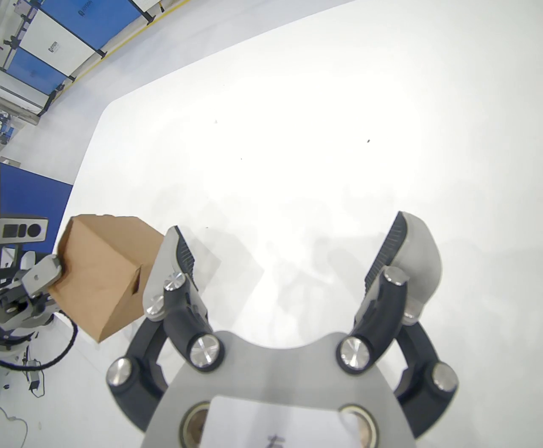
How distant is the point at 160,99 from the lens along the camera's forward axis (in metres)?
0.456

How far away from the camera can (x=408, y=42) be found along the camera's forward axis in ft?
0.790

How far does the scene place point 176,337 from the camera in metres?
0.066

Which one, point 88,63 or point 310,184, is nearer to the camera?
point 310,184

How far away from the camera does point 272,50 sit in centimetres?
34.0

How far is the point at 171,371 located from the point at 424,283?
0.315m

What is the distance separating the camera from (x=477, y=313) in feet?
0.506

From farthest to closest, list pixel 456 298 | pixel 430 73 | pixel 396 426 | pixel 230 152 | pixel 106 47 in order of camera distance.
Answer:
1. pixel 106 47
2. pixel 230 152
3. pixel 430 73
4. pixel 456 298
5. pixel 396 426

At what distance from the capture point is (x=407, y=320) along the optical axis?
76mm

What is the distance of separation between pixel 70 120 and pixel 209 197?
4.763 meters

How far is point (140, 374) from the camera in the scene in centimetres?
6.3

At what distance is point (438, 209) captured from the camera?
0.606ft

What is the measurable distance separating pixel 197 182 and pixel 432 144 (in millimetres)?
311

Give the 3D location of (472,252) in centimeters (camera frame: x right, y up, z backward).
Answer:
(16.3, -3.0, -16.6)

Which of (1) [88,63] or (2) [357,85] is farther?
(1) [88,63]

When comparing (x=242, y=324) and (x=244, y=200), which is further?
(x=244, y=200)

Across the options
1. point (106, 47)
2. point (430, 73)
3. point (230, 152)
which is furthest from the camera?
point (106, 47)

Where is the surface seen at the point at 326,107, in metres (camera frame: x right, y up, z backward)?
(0.063, 0.143, -0.265)

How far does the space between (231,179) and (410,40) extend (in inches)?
11.38

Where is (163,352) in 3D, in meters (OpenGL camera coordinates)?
(-0.157, -0.185, -0.264)

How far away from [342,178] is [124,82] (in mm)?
3539

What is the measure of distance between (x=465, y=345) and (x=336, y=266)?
0.115 meters

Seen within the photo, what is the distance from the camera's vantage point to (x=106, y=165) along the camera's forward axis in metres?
0.483
